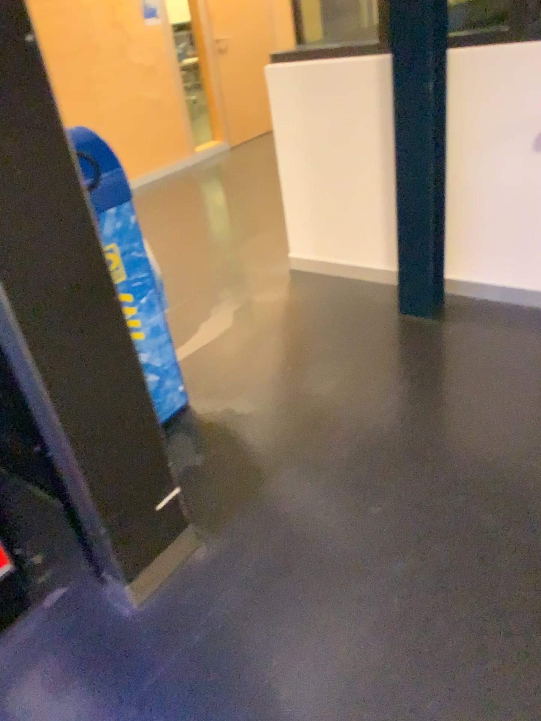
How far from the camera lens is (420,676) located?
134cm

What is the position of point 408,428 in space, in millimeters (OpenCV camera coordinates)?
(486, 263, 2076)

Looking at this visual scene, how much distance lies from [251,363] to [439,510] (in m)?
1.10

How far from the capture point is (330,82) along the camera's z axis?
9.02 feet

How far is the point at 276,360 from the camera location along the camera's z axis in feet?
8.44

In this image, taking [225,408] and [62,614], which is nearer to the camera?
[62,614]

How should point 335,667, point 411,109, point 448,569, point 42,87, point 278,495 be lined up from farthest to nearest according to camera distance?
1. point 411,109
2. point 278,495
3. point 448,569
4. point 335,667
5. point 42,87

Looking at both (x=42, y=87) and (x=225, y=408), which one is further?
(x=225, y=408)

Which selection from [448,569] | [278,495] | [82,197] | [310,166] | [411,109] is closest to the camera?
[82,197]

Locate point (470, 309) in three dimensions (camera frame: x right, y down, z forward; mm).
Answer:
(914, -195, 2705)

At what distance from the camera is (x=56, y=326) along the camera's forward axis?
123 cm

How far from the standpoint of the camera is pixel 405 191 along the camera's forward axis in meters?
2.47

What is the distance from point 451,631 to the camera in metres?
1.42

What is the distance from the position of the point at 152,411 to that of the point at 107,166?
845 mm

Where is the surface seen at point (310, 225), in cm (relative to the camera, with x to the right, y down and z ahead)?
(22, -69, 323)

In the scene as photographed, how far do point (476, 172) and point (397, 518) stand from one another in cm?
157

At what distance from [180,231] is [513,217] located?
8.00 feet

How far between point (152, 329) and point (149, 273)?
0.67ft

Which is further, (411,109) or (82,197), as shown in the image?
(411,109)

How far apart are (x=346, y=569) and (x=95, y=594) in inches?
27.5

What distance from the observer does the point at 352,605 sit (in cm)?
152

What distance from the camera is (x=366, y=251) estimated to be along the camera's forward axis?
10.2 ft

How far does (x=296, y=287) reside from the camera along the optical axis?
3.19 m
